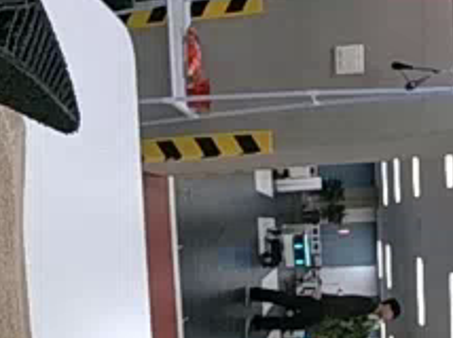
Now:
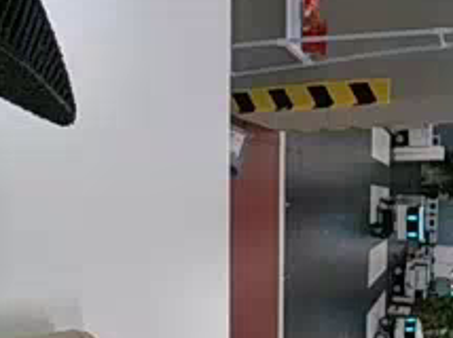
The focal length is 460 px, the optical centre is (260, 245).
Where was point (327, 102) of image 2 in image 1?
[214, 152]
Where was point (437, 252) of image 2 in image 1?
[323, 274]
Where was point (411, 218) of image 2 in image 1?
[297, 246]
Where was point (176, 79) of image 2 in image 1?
[98, 197]
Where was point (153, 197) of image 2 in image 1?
[85, 311]
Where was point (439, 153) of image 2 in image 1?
[316, 183]
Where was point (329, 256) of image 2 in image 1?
[224, 291]
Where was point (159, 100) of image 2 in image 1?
[85, 221]
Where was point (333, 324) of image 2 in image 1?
out of view
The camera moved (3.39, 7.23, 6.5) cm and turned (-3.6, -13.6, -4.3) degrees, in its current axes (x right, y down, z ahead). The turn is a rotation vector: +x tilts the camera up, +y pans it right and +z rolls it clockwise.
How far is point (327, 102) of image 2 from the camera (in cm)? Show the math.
In image 1: (214, 152)
Lens distortion: small
Corrected for the turn = (214, 152) rotated by (3.6, 13.6, 4.3) degrees = (332, 122)
Disparity in y = 122 - 102 = 20 px
Pixels from centre = 122 - 245 = -123 px
Depth = (focal length * move down - pixels from centre * move ahead) / disparity = (460 * 7.23 - (-123) * 6.5) / 20 = (3325.8 - (-799.5)) / 20 = 4125.3 / 20 = 206.3 cm
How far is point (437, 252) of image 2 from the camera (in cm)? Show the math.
In image 1: (323, 274)
Lens distortion: small
Corrected for the turn = (323, 274) rotated by (3.6, 13.6, 4.3) degrees = (438, 255)
Disparity in y = 255 - 252 = 3 px, too small to triangulate
Depth ~ 1037.1 cm
